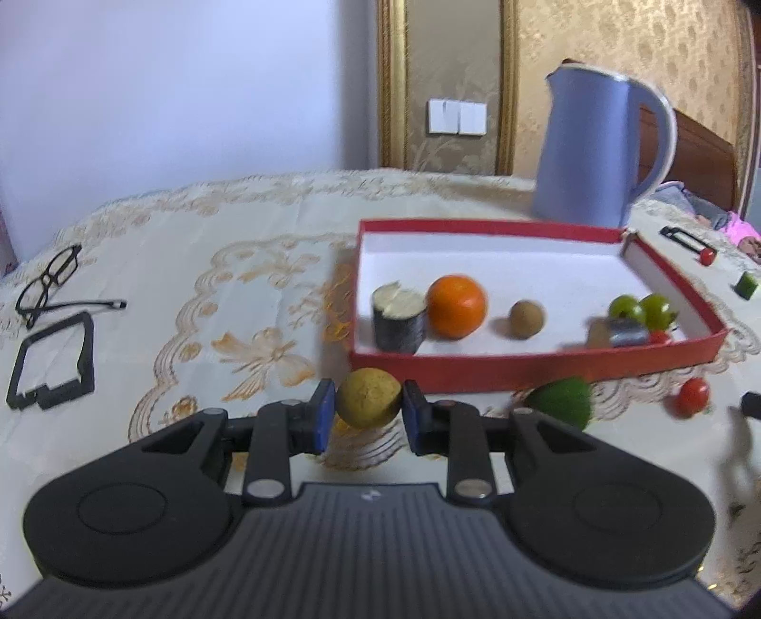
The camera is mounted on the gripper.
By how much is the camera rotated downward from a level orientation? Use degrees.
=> around 35 deg
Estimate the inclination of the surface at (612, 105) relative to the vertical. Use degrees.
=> around 6 deg
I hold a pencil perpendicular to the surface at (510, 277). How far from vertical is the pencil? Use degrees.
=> around 1 deg
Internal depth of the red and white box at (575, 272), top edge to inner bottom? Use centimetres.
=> around 3.1 centimetres
